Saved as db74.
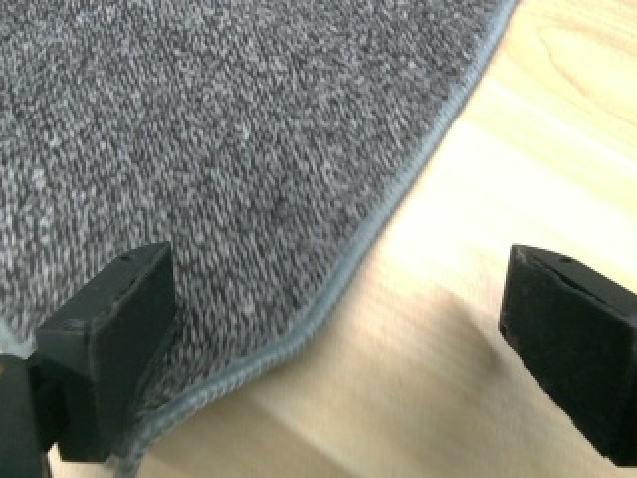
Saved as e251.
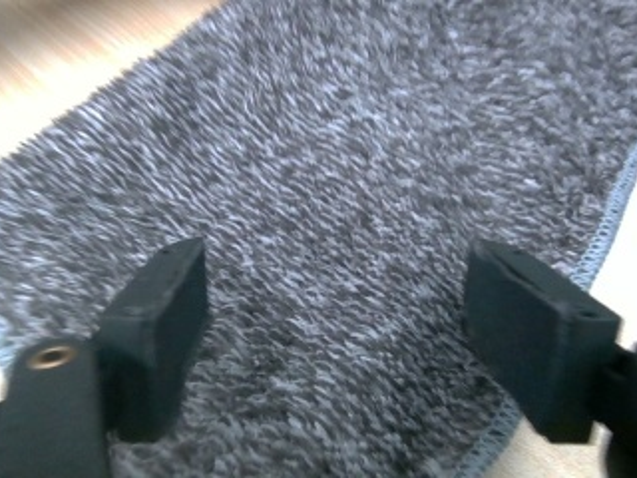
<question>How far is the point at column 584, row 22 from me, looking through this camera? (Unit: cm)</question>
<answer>approximately 15.7 cm</answer>
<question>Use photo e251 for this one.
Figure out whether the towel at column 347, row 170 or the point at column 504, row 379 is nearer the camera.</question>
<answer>the point at column 504, row 379</answer>
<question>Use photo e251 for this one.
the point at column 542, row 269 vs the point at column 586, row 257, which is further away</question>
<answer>the point at column 586, row 257</answer>
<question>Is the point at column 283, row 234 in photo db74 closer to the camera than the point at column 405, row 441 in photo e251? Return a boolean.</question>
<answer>false</answer>
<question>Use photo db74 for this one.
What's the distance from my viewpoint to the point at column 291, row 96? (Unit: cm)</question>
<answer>approximately 13.1 cm</answer>
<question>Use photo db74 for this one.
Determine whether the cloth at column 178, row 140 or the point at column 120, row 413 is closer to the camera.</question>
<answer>the point at column 120, row 413</answer>
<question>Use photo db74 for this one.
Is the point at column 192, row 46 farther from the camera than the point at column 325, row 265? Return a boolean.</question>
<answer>true</answer>
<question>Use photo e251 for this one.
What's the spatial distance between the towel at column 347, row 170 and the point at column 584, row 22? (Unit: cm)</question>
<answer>approximately 10.9 cm</answer>
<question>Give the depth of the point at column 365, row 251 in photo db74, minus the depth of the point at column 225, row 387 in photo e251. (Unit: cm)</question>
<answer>2.2 cm</answer>
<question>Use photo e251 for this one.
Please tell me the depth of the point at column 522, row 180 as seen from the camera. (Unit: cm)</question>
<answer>approximately 11.5 cm</answer>
